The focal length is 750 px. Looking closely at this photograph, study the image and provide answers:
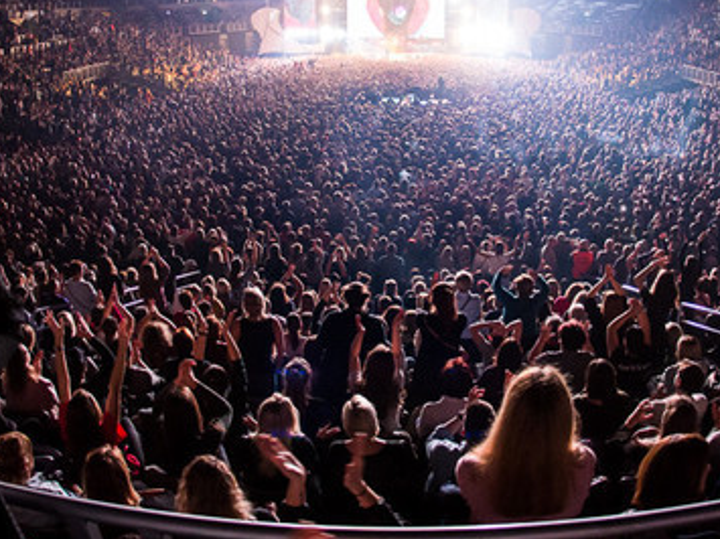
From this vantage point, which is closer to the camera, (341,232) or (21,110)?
(341,232)

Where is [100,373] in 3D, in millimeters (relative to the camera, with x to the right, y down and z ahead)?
(-1824, 725, 5502)

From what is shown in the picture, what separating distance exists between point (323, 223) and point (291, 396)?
6.45 m

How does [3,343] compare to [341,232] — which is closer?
[3,343]

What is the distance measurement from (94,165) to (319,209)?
5.39 m

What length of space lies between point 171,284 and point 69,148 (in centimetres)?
873

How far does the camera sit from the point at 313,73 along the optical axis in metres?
33.1

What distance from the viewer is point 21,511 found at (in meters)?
2.84

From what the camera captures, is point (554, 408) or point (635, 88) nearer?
point (554, 408)

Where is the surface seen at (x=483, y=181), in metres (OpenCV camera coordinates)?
(2.25, -1.60, 13.41)

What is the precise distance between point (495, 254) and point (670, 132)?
12174 millimetres

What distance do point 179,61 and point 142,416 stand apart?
114 feet

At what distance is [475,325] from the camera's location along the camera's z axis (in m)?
6.77

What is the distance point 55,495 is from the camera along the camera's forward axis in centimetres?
202

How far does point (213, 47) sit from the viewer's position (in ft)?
142

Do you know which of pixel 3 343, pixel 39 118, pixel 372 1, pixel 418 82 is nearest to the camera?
pixel 3 343

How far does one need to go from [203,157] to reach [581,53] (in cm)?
3195

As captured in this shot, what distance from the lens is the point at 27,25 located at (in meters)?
30.6

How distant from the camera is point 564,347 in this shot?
16.8 ft

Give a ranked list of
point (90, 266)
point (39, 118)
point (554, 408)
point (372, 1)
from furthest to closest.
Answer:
point (372, 1) > point (39, 118) > point (90, 266) > point (554, 408)

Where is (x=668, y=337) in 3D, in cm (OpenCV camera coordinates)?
(267, 58, 643)

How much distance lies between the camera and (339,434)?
12.5 feet

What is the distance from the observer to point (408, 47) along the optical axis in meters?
46.0
